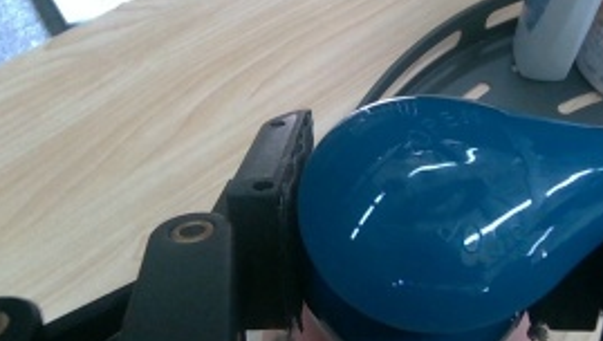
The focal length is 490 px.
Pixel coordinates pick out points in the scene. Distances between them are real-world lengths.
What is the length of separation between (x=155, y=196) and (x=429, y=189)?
0.774 feet

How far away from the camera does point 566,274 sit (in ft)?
0.230

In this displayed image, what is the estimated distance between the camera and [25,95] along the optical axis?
1.119ft

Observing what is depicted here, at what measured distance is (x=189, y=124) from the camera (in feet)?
1.014

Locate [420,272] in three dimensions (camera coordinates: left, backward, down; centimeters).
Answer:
(-1.7, -6.9, 1.4)

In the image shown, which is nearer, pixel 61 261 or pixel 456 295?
pixel 456 295

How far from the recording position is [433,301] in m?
0.068

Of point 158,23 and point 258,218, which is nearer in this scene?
point 258,218

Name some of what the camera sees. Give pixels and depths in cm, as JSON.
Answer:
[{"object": "glossy blue cap", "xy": [476, 214], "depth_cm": 7.0}]

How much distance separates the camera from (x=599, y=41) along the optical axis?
9.98 inches

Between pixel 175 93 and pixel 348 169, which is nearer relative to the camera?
pixel 348 169

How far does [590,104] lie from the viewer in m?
0.273

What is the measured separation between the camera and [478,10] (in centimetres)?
27.7

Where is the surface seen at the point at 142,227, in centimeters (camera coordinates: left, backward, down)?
(8.4, -27.7, 3.0)

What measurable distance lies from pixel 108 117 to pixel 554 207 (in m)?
0.300

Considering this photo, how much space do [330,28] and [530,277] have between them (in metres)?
0.291

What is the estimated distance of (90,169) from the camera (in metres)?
0.302

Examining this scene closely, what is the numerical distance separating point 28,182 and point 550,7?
31.0 centimetres
